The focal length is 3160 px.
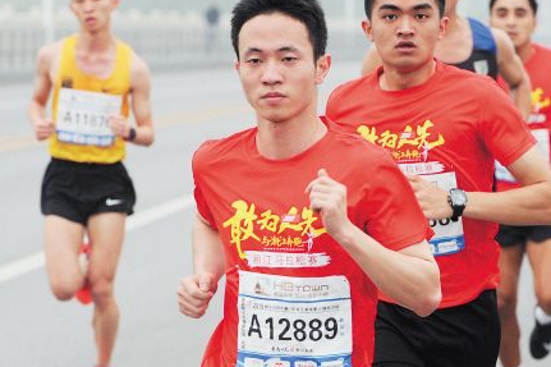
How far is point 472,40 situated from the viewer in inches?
453

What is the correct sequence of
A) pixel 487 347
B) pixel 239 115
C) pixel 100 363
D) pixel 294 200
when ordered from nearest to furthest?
pixel 294 200 < pixel 487 347 < pixel 100 363 < pixel 239 115

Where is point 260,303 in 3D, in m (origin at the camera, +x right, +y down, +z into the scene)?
(-0.04, 0.28, 7.40)

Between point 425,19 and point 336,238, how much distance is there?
8.60ft

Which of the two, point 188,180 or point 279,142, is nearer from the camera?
point 279,142

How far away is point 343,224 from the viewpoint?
671 cm

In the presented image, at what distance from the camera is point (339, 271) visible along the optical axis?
7.31 metres

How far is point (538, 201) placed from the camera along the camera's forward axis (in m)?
9.45

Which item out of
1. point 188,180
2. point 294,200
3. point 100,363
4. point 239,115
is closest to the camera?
point 294,200

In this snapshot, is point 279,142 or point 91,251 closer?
point 279,142

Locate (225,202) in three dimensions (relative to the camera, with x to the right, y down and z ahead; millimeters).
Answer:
(-118, 45, 7475)

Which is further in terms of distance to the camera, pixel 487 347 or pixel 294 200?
pixel 487 347

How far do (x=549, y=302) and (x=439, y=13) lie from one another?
4.09 m

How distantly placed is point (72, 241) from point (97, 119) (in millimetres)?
584

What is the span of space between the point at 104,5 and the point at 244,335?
704 cm

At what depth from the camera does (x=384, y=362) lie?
9212 mm

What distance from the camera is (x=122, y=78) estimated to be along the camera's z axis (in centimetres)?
1474

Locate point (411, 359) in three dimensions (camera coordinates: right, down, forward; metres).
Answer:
(0.40, 0.52, 9.30)

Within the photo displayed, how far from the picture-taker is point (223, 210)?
7497 mm

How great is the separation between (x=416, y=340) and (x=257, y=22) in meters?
2.24

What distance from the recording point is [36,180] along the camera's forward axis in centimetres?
3048

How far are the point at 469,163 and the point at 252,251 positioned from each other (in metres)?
2.37

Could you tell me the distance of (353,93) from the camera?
981 centimetres
